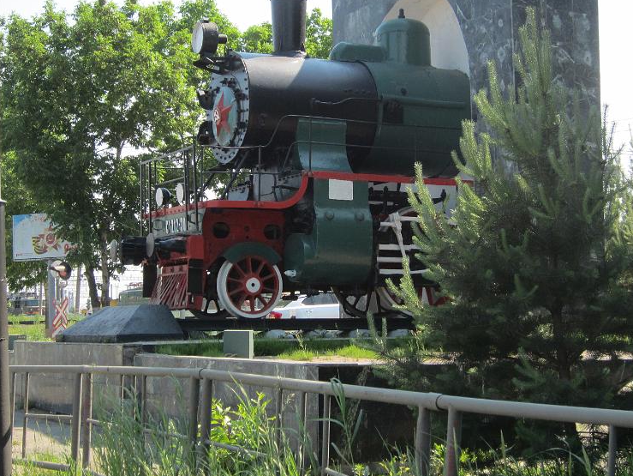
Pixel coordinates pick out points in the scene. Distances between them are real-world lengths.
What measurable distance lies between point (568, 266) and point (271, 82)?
7.34 m

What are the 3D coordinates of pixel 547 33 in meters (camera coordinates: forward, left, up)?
(6.29, -1.64, 1.45)

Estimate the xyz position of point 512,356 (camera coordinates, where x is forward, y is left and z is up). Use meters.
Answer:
(6.19, -1.35, -0.81)

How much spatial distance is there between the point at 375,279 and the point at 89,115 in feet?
42.8

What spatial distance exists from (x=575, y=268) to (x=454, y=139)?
8168 mm

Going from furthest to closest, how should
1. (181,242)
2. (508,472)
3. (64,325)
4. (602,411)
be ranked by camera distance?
(64,325), (181,242), (508,472), (602,411)

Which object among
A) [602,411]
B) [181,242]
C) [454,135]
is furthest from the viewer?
[454,135]

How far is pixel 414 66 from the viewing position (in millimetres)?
14218

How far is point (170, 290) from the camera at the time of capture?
12352mm

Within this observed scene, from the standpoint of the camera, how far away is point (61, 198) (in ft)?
76.5

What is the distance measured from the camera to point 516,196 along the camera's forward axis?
20.3 feet

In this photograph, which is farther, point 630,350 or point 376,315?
point 376,315

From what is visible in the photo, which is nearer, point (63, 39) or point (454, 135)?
point (454, 135)

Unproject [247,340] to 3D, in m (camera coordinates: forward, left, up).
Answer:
(9.11, 0.69, -1.04)

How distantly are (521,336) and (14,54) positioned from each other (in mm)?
21014

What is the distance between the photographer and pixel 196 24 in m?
13.3

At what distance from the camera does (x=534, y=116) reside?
6198 mm

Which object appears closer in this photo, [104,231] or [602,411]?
[602,411]

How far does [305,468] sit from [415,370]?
1433mm

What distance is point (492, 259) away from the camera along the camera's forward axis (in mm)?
6033

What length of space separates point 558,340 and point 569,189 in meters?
1.01

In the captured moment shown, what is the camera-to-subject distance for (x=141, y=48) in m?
23.8

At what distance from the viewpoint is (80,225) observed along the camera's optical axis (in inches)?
912
